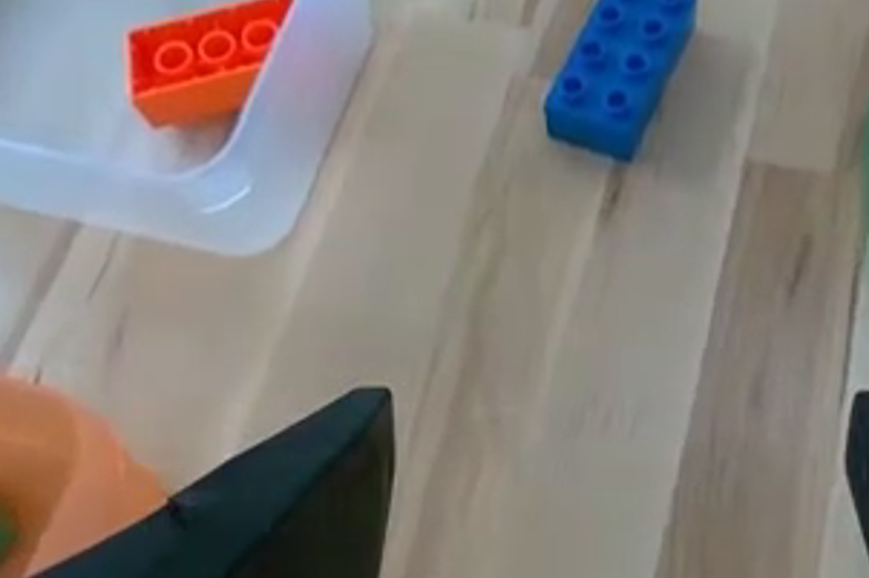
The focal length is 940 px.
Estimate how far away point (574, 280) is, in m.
0.30
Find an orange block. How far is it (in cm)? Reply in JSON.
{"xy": [197, 53], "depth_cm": 33.2}
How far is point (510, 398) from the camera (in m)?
0.29
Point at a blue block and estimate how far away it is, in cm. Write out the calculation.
Pixel: (640, 24)
Edges: (576, 41), (665, 83)
Size in pixels = √((665 − 576)² + (83 − 41)²) = 98 px
True size ≈ 3.3 cm
Distance from the camera = focal length × true size / size in pixels = 940 × 3.3 / 98 = 31.7 cm
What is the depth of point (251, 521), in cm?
7.1
